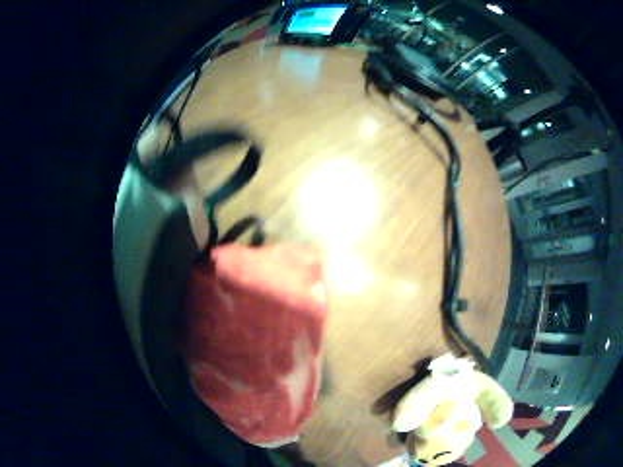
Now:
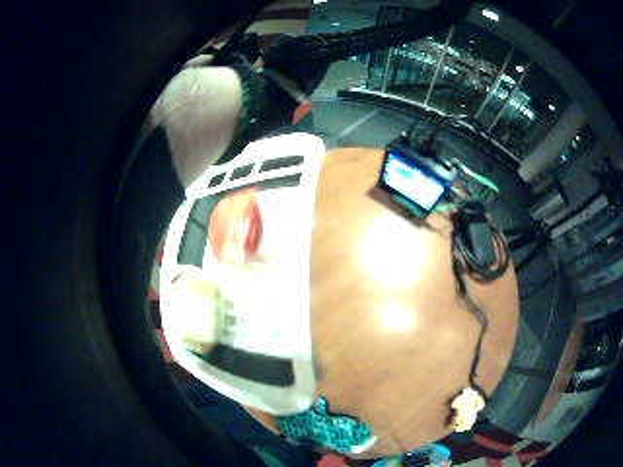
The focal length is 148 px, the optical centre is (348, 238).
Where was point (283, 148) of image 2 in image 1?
out of view
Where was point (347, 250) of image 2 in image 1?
out of view
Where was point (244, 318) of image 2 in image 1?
out of view
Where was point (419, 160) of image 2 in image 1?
out of view
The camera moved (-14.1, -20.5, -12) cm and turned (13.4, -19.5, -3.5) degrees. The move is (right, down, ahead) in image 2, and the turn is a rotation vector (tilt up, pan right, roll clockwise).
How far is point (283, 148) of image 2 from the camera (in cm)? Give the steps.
Same point in image 1: out of view, so can't triangulate
Depth by eye ≈ 22.8 cm
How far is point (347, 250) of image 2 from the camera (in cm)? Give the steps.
Same point in image 1: out of view, so can't triangulate
Depth by eye ≈ 26.7 cm
